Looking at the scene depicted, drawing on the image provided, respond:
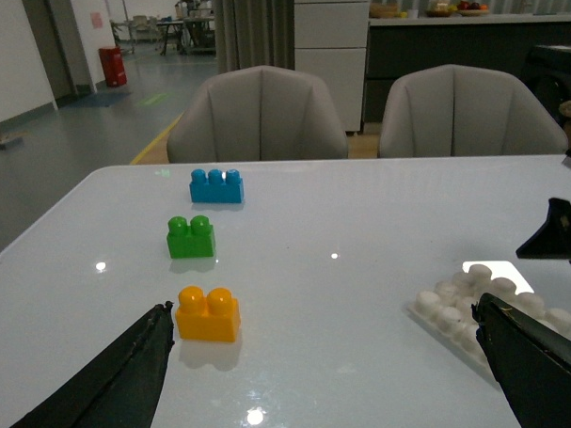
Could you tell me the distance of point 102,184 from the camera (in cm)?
81.2

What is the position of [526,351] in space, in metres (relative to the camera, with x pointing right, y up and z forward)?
(0.053, -0.030, 0.082)

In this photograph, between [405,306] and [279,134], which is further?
[279,134]

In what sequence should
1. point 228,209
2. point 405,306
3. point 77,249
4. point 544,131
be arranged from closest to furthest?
point 405,306, point 77,249, point 228,209, point 544,131

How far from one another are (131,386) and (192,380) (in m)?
0.331

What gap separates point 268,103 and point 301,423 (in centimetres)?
83.5

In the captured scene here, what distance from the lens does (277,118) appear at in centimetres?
101.3

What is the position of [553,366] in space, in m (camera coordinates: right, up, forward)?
(0.054, -0.031, 0.075)

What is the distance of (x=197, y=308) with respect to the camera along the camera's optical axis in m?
0.393

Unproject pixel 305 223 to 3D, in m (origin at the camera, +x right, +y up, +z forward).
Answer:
(0.034, -0.016, 0.643)

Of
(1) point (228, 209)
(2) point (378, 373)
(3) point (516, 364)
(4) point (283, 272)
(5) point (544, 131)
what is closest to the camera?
(3) point (516, 364)

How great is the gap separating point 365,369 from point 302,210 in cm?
34.8

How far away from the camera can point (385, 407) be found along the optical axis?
1.130 feet

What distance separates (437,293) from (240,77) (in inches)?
31.29

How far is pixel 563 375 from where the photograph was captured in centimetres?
7.3

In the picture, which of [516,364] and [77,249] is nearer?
[516,364]

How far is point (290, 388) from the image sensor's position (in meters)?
0.363

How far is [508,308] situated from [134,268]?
53.0cm

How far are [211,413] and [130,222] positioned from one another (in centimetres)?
41.4

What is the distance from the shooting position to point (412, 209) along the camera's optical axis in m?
0.680

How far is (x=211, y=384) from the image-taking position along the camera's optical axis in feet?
1.214

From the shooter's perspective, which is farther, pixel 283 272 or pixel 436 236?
pixel 436 236

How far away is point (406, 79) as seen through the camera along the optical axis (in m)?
1.035
